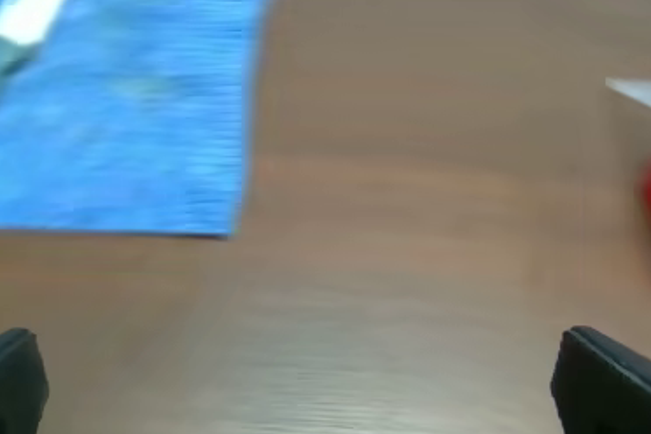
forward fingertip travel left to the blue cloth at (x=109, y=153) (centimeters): 24.5
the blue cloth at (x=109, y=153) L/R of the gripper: left
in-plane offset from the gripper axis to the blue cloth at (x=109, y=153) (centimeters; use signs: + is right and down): (-12.8, 8.6)
